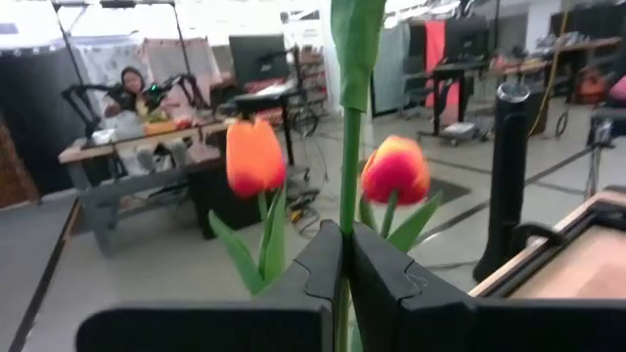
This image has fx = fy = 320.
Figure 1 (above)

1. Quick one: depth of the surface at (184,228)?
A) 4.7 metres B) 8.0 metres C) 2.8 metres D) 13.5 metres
C)
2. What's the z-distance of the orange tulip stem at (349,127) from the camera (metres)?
0.1 metres
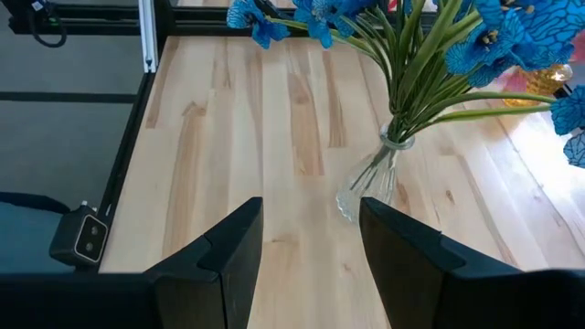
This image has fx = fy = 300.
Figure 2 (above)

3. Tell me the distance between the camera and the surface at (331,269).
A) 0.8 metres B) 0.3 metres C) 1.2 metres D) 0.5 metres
B)
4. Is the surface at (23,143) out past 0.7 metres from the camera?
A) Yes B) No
A)
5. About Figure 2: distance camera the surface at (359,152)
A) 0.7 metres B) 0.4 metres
B)
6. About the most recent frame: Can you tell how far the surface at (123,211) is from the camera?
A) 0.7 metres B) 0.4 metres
B)
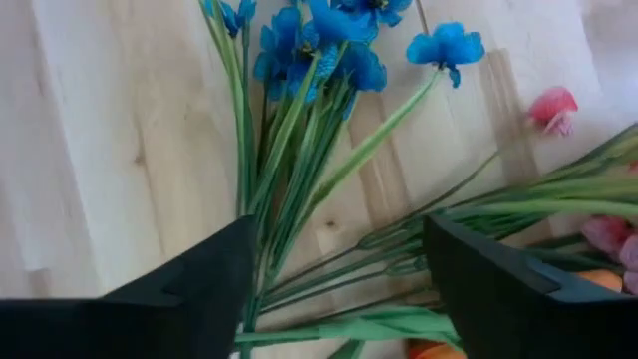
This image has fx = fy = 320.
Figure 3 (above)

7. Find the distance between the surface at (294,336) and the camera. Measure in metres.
0.2 metres
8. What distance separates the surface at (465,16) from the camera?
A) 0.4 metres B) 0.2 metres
B)
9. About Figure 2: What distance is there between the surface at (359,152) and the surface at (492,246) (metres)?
0.2 metres
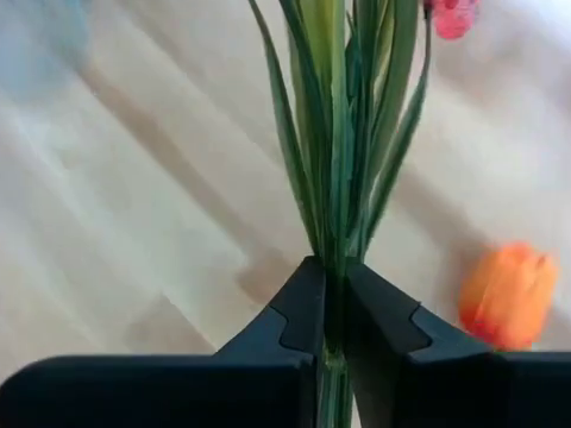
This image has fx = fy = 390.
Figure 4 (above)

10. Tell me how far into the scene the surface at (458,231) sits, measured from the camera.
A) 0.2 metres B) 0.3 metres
A)
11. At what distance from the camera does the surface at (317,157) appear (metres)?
0.1 metres
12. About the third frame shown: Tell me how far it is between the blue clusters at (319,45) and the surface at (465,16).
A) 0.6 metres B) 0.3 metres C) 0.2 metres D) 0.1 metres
D)
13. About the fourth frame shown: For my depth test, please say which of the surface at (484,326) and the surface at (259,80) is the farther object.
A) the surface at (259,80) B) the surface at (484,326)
A)
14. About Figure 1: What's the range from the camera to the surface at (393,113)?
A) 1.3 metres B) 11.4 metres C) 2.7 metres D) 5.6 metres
D)
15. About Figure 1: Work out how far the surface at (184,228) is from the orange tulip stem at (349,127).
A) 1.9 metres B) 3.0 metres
B)
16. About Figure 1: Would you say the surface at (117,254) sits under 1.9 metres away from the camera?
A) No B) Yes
A)
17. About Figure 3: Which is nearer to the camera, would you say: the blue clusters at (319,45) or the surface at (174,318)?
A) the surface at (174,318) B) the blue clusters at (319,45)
A)
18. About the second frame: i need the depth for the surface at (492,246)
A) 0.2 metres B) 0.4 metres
B)
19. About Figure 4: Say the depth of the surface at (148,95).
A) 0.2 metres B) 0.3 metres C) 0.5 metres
A)
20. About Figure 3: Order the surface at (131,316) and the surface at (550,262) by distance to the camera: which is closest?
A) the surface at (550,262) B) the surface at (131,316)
B)
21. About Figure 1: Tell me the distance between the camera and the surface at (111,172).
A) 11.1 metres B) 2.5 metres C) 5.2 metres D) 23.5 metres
B)
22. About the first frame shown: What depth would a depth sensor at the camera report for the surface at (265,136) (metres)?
0.2 metres
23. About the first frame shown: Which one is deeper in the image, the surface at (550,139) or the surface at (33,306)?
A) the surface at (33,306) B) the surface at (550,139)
B)
